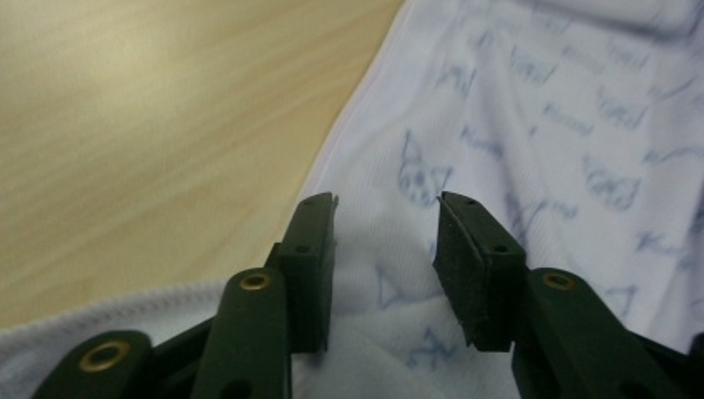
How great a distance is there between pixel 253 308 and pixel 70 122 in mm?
132

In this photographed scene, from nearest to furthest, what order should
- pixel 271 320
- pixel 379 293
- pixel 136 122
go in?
pixel 271 320 < pixel 379 293 < pixel 136 122

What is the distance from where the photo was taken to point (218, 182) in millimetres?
138

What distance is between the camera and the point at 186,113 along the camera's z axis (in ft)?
0.50

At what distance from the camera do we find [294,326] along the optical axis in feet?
0.25

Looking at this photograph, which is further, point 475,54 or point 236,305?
point 475,54

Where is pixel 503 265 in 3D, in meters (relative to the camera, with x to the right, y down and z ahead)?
(0.031, 0.013, 0.074)

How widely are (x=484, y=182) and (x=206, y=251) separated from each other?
0.11 m

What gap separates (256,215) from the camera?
0.438ft

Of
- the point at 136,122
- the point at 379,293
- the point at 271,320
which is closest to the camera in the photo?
the point at 271,320

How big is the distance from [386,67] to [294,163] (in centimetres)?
7.5

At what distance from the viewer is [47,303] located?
0.11 m

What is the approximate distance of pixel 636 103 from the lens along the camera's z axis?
0.658 feet

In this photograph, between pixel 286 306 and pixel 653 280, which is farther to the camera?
pixel 653 280

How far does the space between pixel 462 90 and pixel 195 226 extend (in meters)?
0.14

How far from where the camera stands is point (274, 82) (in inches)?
6.78

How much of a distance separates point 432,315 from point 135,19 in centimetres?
19.5

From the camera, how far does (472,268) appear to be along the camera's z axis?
0.262 ft

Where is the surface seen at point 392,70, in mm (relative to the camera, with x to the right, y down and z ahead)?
(20, -65, 182)

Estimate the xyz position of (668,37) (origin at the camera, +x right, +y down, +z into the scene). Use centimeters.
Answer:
(20.9, -10.7, 23.7)

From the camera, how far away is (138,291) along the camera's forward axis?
0.11 metres

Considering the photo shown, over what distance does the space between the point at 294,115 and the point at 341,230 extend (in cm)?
6.8

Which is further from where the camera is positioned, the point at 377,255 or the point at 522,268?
the point at 377,255
